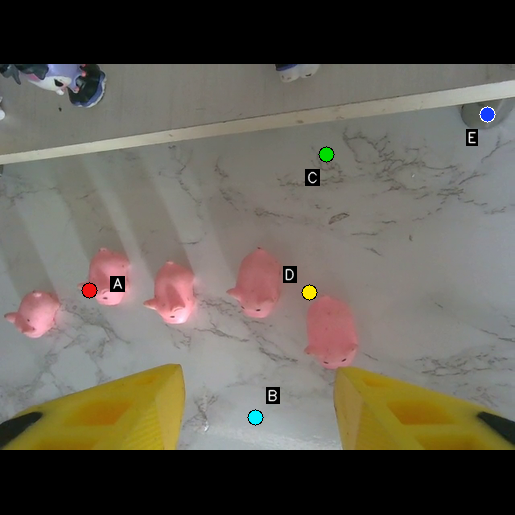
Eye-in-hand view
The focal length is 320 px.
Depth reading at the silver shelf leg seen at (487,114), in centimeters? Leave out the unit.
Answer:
18.6
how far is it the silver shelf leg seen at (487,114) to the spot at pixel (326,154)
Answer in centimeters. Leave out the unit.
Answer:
9.6
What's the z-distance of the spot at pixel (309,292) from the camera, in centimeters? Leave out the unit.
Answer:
22.6
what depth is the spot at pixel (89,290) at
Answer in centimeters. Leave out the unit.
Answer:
26.3
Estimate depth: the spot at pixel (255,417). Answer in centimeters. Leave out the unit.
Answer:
23.5
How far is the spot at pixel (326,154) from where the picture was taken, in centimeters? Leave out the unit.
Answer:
22.7
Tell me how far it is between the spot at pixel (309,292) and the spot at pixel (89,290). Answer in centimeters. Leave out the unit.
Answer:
18.2
